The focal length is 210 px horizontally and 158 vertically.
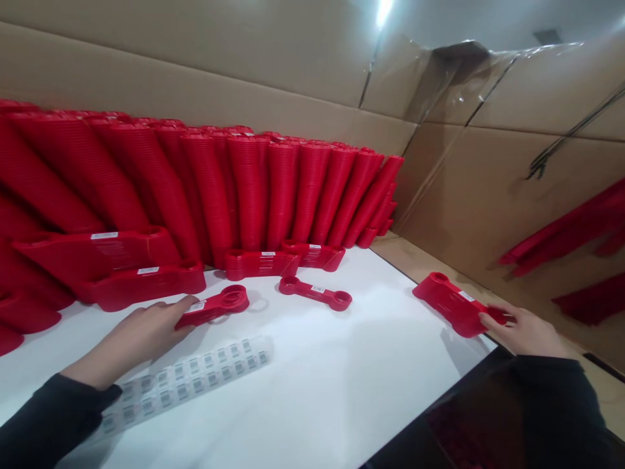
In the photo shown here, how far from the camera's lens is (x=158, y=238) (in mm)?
315

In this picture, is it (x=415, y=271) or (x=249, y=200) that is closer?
(x=249, y=200)

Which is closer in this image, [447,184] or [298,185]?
[298,185]

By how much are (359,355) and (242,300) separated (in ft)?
0.72

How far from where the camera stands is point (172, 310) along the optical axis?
0.930 feet

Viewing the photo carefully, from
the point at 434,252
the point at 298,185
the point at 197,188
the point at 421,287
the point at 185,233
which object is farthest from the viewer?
the point at 434,252

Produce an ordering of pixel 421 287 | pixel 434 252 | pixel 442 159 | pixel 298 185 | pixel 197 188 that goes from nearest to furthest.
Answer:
pixel 197 188
pixel 298 185
pixel 421 287
pixel 442 159
pixel 434 252

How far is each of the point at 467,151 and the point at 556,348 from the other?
0.53 m

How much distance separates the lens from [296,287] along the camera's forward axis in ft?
1.37

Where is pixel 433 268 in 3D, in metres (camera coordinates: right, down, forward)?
(0.348, 0.127, 0.577)

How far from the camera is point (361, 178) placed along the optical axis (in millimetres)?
452

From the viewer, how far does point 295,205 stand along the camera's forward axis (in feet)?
1.46

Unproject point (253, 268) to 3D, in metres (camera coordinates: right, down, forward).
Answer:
(-0.122, 0.093, 0.435)

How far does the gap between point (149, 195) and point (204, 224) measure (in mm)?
101

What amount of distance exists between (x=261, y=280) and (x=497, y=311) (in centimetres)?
44.2

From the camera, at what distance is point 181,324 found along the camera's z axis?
0.29 m

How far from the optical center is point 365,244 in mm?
612

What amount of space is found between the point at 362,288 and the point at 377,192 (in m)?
0.31

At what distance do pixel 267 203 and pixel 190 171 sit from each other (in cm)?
14.3

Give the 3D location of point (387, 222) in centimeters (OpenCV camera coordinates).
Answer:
(24.9, -5.2, 67.2)

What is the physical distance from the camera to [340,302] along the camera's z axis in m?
0.40

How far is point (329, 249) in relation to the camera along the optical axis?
471 mm

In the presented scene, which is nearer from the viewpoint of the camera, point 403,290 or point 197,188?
point 197,188
